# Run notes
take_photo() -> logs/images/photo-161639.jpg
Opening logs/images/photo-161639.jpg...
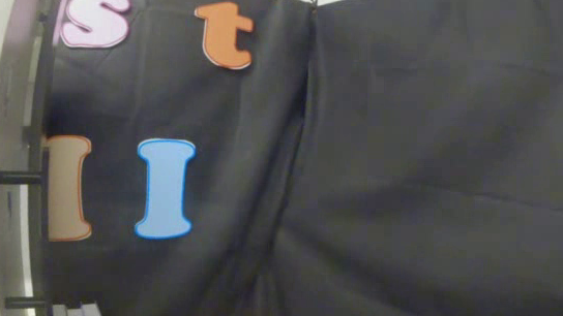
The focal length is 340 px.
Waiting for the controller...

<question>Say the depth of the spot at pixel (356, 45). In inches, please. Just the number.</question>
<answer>36.2</answer>
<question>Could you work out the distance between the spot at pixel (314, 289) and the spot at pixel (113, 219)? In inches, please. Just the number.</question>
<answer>23.7</answer>
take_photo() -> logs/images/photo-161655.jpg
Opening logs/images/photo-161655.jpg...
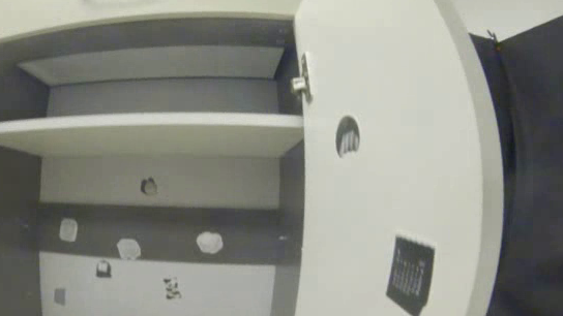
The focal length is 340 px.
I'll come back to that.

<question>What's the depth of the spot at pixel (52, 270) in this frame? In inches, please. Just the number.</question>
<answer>17.8</answer>
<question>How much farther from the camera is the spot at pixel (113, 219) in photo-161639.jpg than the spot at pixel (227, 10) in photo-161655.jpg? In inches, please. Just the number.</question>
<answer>15.7</answer>
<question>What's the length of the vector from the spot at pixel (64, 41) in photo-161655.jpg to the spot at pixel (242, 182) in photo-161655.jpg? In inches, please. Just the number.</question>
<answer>14.5</answer>
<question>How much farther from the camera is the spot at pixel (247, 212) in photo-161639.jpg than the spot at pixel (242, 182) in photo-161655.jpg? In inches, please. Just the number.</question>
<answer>15.6</answer>
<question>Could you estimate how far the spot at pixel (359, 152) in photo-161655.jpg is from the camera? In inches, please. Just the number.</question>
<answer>9.1</answer>
